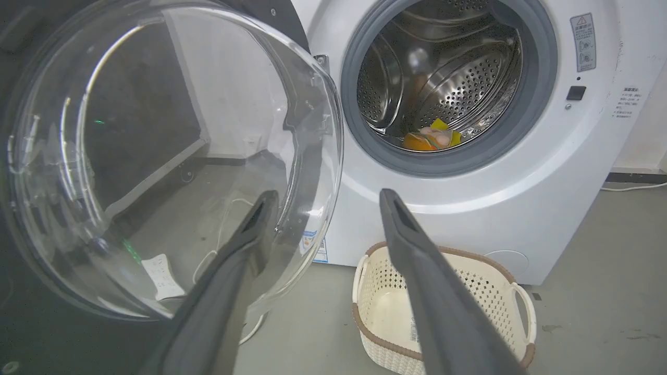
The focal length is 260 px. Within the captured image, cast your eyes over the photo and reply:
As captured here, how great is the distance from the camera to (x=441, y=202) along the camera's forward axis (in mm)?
537

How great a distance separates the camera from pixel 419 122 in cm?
83.4

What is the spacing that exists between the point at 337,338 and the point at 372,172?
37.8 centimetres

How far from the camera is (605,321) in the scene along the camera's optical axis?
53.7 centimetres

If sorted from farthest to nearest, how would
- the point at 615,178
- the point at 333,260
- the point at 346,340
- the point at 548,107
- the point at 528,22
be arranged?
the point at 615,178
the point at 333,260
the point at 346,340
the point at 548,107
the point at 528,22

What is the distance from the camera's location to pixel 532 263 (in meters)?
0.563

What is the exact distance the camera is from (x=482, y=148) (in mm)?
471

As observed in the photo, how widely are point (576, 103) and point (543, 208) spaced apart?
0.199 m

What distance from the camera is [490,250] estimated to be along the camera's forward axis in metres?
0.563

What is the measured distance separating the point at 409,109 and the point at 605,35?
0.515 metres

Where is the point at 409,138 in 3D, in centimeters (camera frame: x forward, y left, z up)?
(72.1, -22.0, 12.2)

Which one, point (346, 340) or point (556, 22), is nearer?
point (556, 22)

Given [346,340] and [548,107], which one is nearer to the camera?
[548,107]

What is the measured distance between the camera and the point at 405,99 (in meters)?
0.813

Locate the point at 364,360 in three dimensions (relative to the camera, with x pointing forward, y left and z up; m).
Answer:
(0.522, -0.067, -0.371)

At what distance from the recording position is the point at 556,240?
515 mm

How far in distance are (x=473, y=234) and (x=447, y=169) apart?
16.6 centimetres

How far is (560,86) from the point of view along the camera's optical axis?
384 millimetres

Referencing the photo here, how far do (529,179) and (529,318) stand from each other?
24.2cm

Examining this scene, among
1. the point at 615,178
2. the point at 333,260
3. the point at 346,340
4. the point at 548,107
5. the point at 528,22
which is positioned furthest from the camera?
the point at 615,178

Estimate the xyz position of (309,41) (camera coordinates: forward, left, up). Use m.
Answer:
(0.424, 0.038, 0.234)

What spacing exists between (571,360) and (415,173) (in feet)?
1.637

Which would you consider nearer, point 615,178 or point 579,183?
point 579,183
